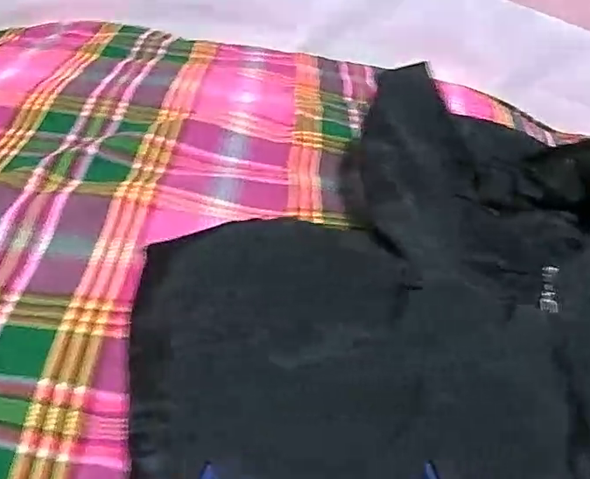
- sensor-to-spot at (258, 109) distance: 0.541m.
- depth of the spot at (465, 205): 0.371m.
- the spot at (285, 458) z distance from camera: 0.192m.
- sensor-to-spot at (500, 388) distance: 0.232m.
- spatial distance the spot at (389, 426) to the spot at (500, 388): 0.064m.
